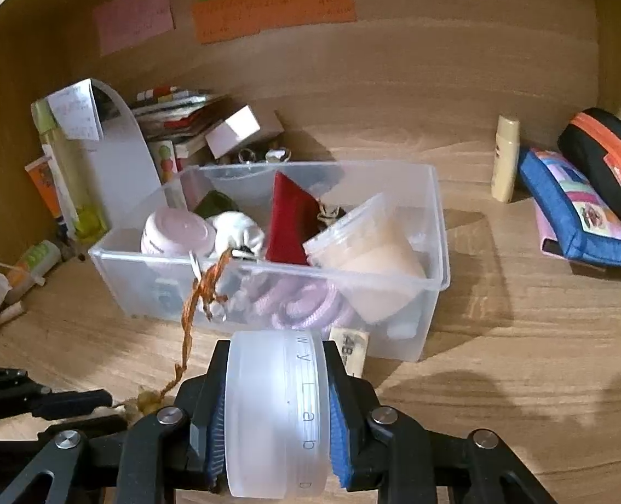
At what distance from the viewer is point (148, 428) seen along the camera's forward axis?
0.065 m

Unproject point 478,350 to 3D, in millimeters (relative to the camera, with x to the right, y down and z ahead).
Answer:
(120, 67, 211)

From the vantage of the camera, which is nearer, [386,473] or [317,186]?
[386,473]

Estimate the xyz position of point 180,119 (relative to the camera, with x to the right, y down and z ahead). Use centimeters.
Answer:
(-14.0, -15.0, 33.6)

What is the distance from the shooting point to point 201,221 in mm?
279

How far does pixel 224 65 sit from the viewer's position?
39.1 cm

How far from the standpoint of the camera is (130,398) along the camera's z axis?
0.203 meters

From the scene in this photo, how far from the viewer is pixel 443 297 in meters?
0.258

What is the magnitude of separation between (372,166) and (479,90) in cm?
19.5

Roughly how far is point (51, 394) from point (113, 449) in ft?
0.543

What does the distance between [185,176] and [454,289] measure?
0.288 m

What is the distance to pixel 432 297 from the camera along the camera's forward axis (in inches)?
6.84

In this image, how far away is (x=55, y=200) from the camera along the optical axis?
1.338 ft

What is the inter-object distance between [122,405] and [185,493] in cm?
8.5

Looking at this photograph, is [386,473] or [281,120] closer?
[386,473]

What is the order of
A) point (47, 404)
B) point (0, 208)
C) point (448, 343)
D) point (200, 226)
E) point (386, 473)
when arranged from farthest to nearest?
point (0, 208) > point (200, 226) > point (448, 343) > point (47, 404) > point (386, 473)

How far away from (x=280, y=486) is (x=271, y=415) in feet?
0.078

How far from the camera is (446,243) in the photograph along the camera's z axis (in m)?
0.192

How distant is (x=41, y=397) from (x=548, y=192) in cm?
45.3

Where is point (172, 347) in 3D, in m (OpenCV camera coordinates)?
(-0.108, 0.075, 0.243)

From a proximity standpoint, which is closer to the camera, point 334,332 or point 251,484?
point 251,484

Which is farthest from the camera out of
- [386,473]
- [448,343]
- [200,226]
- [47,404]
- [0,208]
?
[0,208]

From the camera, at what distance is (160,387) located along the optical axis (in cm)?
21.2
